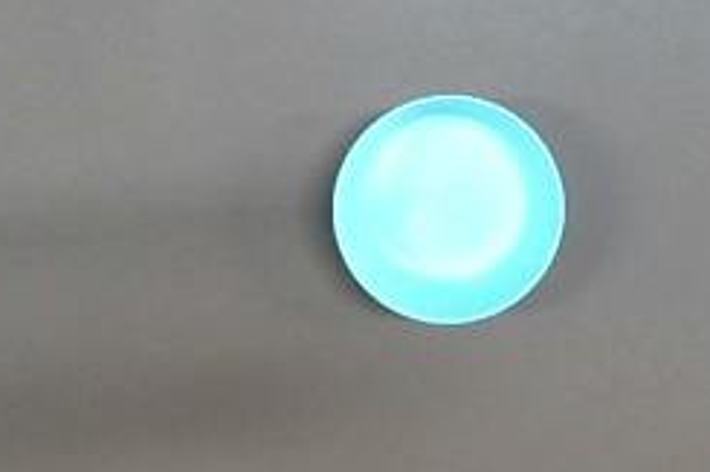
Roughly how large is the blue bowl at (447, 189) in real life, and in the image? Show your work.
Actual size: about 12.1 cm
Edges: (334, 209), (563, 209)
Size in the image = 563 - 334 = 229 px
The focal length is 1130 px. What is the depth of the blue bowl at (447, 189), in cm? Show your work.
Distance = focal length * actual size / size in the image = 1130 * 12.1 / 229 = 59.7 cm
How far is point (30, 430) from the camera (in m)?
0.656
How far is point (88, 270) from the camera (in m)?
0.636
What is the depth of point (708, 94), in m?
0.612
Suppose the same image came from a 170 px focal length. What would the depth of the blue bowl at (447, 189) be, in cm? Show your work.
Distance = focal length * actual size / size in the image = 170 * 12.1 / 229 = 9.0 cm
